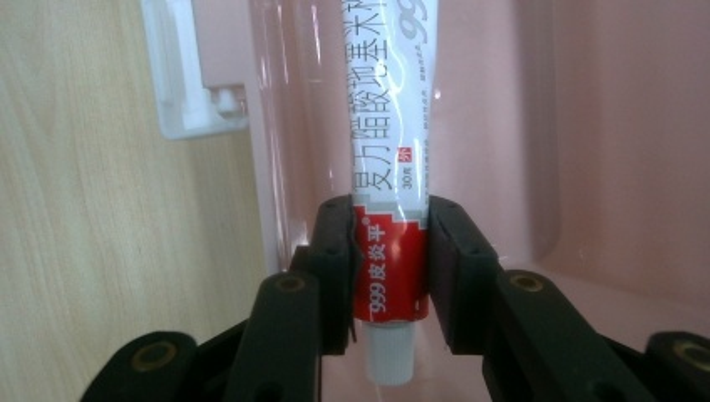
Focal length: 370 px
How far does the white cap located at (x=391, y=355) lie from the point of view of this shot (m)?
0.091 meters.
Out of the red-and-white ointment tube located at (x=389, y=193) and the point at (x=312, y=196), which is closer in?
It's the red-and-white ointment tube located at (x=389, y=193).
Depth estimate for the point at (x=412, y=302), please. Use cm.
Maybe 8.4 centimeters.
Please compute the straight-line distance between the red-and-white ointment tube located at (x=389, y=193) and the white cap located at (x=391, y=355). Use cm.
Roughly 4.3 centimeters.
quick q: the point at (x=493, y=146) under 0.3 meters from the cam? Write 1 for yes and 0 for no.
1
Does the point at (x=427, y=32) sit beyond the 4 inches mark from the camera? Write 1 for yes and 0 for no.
0
